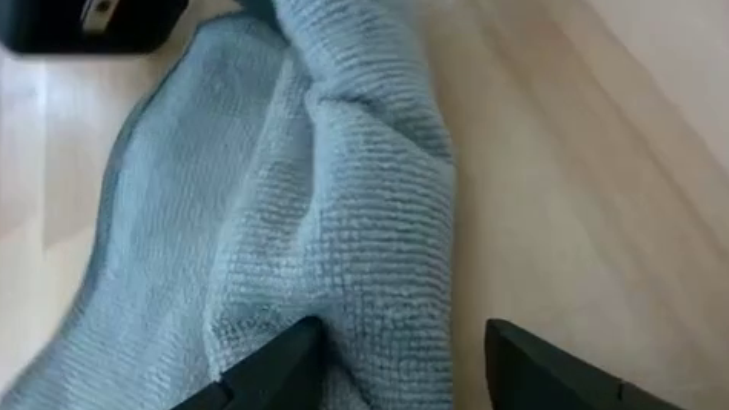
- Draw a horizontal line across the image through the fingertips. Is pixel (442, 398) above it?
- No.
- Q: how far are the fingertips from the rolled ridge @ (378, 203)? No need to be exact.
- 3cm.
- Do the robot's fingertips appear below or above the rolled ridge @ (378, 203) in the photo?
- Below.
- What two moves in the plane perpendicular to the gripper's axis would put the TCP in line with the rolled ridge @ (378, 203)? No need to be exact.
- 1cm left, then 3cm up.
